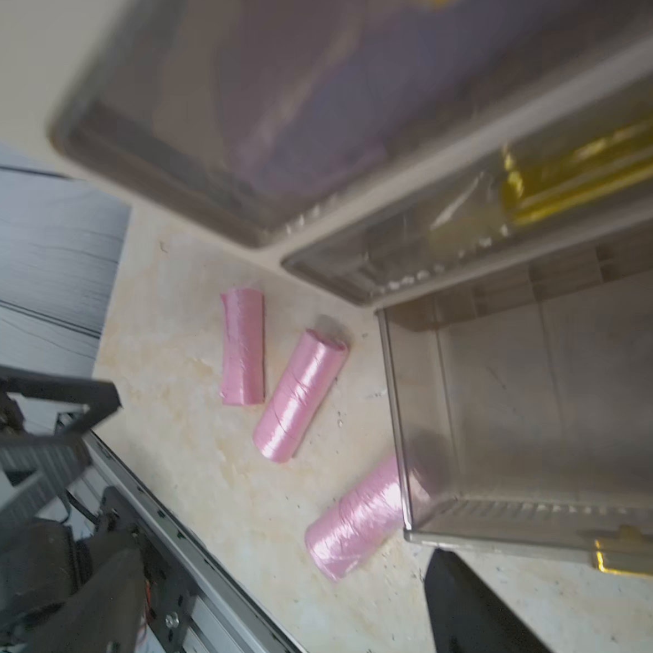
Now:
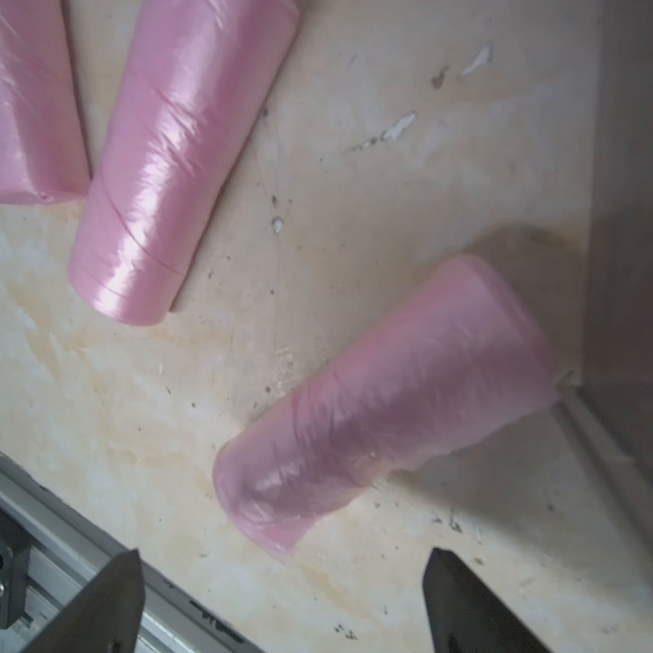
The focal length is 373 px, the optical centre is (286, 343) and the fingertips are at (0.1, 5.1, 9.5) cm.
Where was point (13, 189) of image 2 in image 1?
[236, 402]
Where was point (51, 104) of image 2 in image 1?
[254, 370]
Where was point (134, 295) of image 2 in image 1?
[278, 449]
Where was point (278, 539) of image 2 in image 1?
[333, 569]
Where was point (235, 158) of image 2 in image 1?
[323, 395]
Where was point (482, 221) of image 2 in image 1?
[418, 429]
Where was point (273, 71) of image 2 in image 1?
[337, 369]
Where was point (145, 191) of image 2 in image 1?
[288, 410]
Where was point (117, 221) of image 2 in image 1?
[276, 420]
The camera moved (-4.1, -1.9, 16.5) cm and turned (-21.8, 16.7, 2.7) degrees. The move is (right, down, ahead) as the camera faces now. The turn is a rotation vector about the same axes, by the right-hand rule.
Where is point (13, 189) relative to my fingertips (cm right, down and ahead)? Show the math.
Same point in image 1: (236, 402)
Lens distortion: small
With the camera's turn undone = (236, 402) rotated by (21.8, -16.7, -2.7) degrees = (114, 261)
Disparity in x = 114 − 13 = 101 px
Pixels from centre = 114 − 286 = -172 px
Depth = (focal length × move right − pixels from centre × move ahead) ÷ disparity = (373 × (-4.1) − (-172) × 16.5) ÷ 101 = (-1529.3 − (-2838)) ÷ 101 = 1308.7 ÷ 101 = 13.0 cm
Right of the camera ≈ -9.6 cm
Down from the camera ≈ -5.1 cm
Offset = (right, down, depth) − fingertips = (-9.6, -5.1, 13.0) − (0.1, 5.1, 9.5) = (-9.7, -10.2, 3.5) cm
Would the fingertips close on that exact spot? no
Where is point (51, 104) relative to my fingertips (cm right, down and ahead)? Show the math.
Same point in image 1: (254, 370)
Lens distortion: small, but non-square pixels can throw off triangulation
Depth ≈ 12.3 cm
Right of the camera ≈ -7.8 cm
Down from the camera ≈ -7.4 cm
Offset = (right, down, depth) − fingertips = (-7.8, -7.4, 12.3) − (0.1, 5.1, 9.5) = (-7.9, -12.5, 2.8) cm
Would the fingertips close on that exact spot? no
